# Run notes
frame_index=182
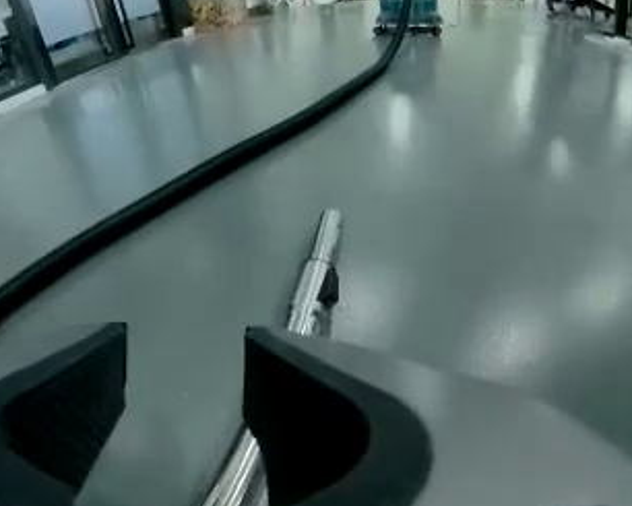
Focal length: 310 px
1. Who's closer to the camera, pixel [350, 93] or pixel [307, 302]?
It's pixel [307, 302].
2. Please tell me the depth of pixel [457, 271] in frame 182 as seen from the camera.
It's about 41.3 cm away.
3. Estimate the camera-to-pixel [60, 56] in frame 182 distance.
The depth is 151.1 cm.
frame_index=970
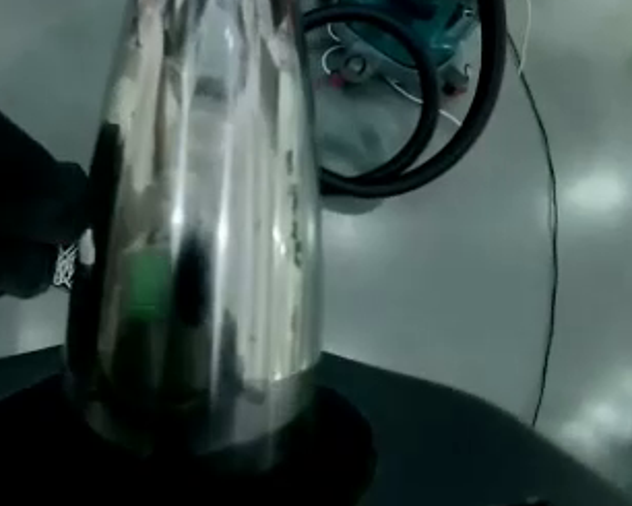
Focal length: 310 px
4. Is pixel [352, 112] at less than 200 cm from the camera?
yes
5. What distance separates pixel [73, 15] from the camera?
It's about 54.6 cm away.
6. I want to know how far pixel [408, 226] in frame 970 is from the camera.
The depth is 76.1 cm.
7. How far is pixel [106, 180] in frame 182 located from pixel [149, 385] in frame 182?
My estimate is 50.4 cm.
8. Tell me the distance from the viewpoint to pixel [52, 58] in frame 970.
53.0 cm from the camera.
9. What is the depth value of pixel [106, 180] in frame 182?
I'd estimate 57.2 cm.
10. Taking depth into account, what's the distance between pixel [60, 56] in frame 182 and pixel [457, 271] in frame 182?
Roughly 274.9 cm in a straight line.
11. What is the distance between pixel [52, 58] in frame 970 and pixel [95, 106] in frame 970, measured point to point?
It comes to 24.5 cm.
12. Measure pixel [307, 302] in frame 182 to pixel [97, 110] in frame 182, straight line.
I'd say 122.7 cm.
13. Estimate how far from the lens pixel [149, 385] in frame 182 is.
Estimated at 29.3 cm.
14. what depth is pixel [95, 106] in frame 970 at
Depth: 56.9 cm.
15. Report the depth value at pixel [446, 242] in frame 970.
It's 78.7 cm away.
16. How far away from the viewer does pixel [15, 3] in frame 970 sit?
It's roughly 47.9 cm from the lens.
